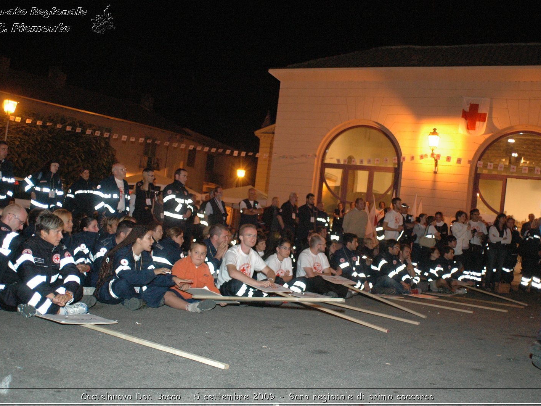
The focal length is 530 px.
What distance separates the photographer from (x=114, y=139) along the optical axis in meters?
36.6

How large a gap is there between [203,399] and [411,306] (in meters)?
6.08

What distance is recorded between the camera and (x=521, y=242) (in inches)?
519

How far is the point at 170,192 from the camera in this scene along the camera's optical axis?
9.49 metres

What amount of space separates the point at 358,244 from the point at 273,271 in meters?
5.27

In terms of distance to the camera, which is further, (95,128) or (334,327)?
(95,128)

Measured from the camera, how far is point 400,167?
52.3 ft

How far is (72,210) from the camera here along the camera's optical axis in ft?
30.5

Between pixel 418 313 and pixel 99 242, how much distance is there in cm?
471

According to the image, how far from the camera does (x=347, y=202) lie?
55.4 ft

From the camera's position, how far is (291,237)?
1258cm

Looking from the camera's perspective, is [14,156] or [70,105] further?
[70,105]

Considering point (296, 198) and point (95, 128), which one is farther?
point (95, 128)

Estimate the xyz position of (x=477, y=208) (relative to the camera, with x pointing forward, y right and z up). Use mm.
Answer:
(15157, 5843, -156)

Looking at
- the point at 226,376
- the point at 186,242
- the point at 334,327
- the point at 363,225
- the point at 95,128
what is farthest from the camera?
the point at 95,128

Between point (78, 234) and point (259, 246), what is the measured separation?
3166mm

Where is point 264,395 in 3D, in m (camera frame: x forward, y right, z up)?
(3.87, -0.04, -1.40)

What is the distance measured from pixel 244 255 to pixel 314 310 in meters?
1.32

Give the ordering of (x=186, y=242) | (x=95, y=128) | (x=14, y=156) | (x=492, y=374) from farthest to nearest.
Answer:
(x=95, y=128)
(x=14, y=156)
(x=186, y=242)
(x=492, y=374)

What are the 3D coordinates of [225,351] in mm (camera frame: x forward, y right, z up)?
(5011, -429, -1398)

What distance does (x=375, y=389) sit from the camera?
4.22 metres

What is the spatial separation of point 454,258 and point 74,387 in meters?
11.0

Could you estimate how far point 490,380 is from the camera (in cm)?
484
